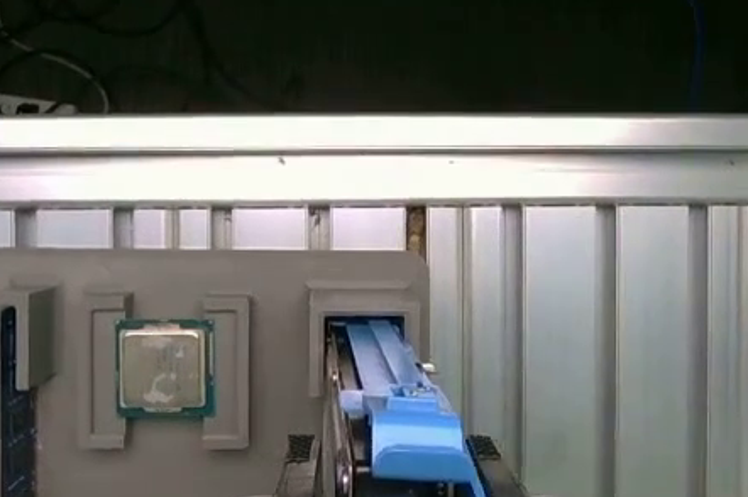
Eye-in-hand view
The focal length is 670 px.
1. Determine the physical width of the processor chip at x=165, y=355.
about 3.5 centimeters
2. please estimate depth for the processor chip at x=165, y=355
about 25.2 centimeters
